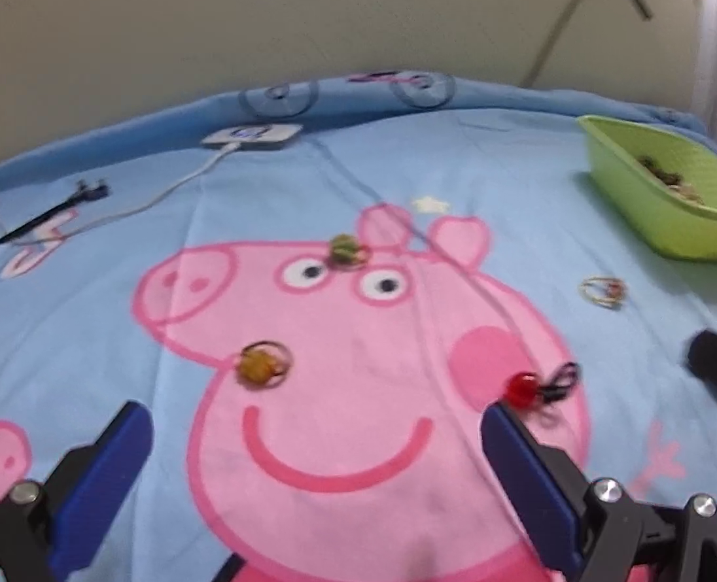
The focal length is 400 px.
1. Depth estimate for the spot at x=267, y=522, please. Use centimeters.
Its depth is about 12.3 cm.
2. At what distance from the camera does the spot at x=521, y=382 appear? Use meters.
I'd say 0.154 m.
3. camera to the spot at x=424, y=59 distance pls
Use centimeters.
I'd estimate 40.4 cm.
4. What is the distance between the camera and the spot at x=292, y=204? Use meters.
Depth: 0.280 m.
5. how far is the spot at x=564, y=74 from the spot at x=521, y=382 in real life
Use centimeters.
It comes to 47.8 cm.
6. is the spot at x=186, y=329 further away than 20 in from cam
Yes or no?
no
